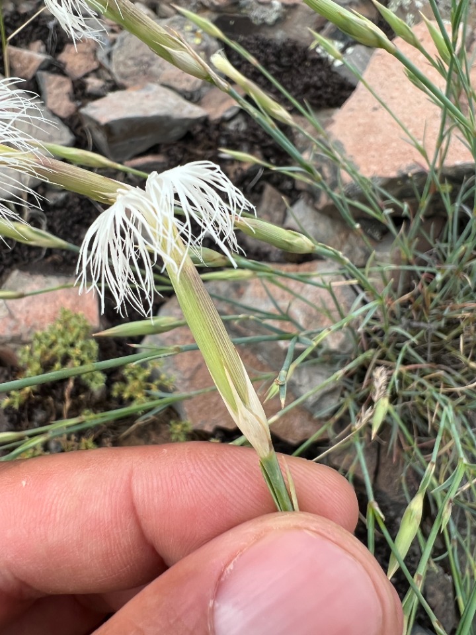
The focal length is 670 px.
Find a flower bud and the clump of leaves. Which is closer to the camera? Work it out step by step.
Flower bud: pixel (406, 530), depth ≈ 16.3 cm
Clump of leaves: pixel (59, 354), depth ≈ 24.8 cm
Depths: 16.3 < 24.8
Closer to the camera: flower bud
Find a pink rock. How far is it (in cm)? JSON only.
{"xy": [57, 93], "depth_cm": 29.6}
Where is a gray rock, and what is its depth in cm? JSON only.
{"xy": [138, 120], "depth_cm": 27.9}
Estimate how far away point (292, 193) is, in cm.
29.0
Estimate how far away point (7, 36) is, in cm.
30.1
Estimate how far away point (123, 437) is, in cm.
26.3
